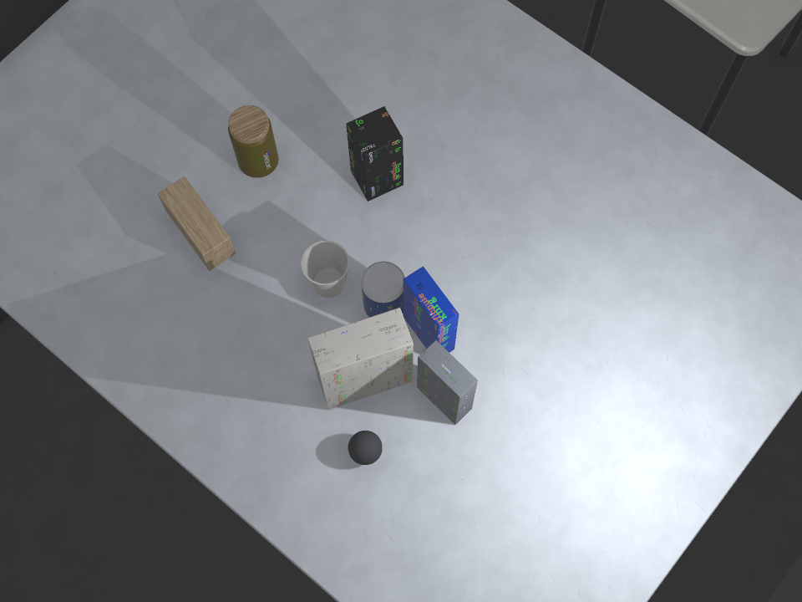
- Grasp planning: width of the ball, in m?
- Something like 0.05 meters.
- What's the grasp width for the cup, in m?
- I'd say 0.08 meters.
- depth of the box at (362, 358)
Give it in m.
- It's roughly 1.70 meters from the lens.
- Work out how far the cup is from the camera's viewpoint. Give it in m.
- Looks like 1.97 meters.
